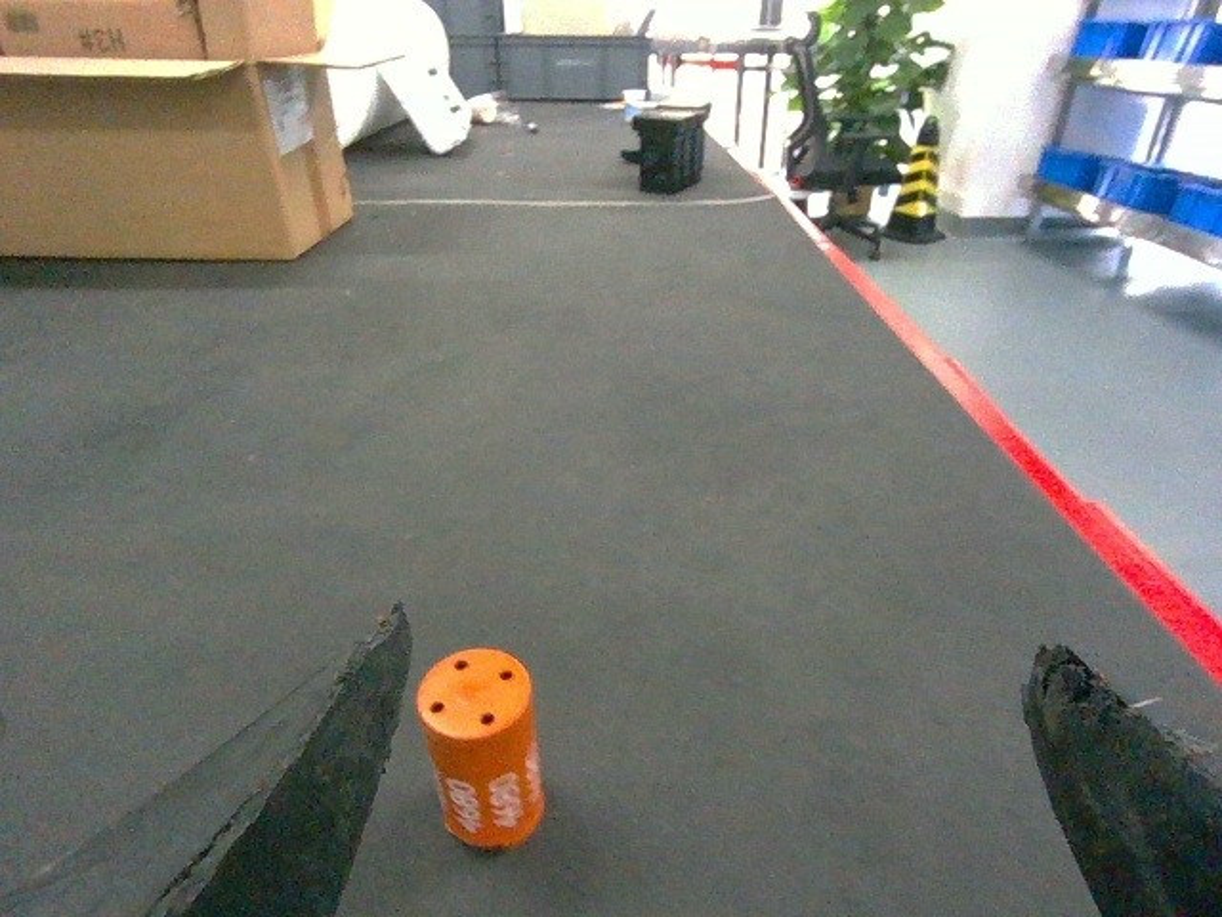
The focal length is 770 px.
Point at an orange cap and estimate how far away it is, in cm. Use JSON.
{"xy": [472, 698], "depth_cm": 30.1}
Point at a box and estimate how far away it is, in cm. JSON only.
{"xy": [107, 37], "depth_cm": 95.4}
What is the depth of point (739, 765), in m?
0.371
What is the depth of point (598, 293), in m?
0.976
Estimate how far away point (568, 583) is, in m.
0.486
